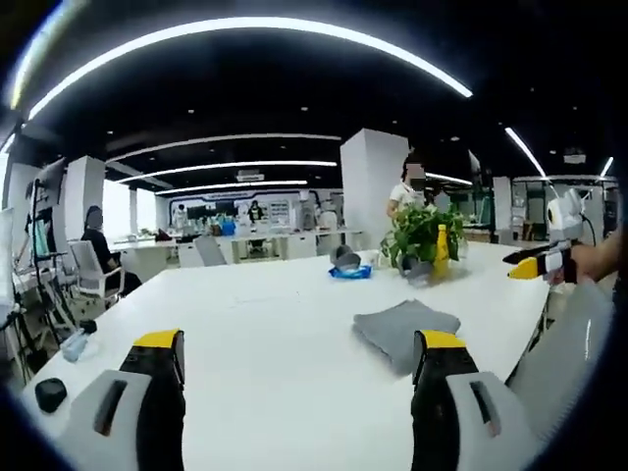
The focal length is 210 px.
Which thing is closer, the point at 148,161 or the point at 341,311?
the point at 341,311

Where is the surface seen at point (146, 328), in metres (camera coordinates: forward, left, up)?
(0.387, 0.421, -0.236)

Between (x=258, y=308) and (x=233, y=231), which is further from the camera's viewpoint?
(x=233, y=231)

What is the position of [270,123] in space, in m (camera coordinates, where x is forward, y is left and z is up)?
(3.295, 0.652, 2.081)

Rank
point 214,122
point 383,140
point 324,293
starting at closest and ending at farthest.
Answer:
point 324,293 < point 214,122 < point 383,140

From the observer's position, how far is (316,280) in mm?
819

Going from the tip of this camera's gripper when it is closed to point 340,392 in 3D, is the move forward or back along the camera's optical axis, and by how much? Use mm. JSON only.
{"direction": "forward", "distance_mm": 115}

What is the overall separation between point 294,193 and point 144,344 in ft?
19.149

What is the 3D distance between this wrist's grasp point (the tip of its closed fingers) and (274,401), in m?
0.214

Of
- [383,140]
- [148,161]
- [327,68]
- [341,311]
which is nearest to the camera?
[341,311]

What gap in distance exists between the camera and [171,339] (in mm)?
84

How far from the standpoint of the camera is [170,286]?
75.4 cm

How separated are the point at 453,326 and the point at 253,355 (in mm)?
396

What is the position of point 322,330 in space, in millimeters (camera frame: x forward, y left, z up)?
(434, -36, -206)

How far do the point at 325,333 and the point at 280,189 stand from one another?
217.75 inches

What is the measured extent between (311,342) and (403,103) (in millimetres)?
3458

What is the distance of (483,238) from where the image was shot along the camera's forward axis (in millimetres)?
1728

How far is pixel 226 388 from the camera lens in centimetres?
24.6

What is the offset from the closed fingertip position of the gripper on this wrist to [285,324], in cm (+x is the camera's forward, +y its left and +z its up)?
(34.6, 4.9, -15.6)

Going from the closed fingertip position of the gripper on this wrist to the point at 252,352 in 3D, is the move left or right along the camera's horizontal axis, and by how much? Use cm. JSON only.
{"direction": "left", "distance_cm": 10.2}

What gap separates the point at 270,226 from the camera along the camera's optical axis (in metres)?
3.682

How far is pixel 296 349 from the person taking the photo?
0.364 meters

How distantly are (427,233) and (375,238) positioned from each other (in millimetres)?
2858

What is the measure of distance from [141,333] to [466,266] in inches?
49.16

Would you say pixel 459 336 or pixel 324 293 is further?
pixel 324 293

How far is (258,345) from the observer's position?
378mm

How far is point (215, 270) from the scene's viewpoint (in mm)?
1033
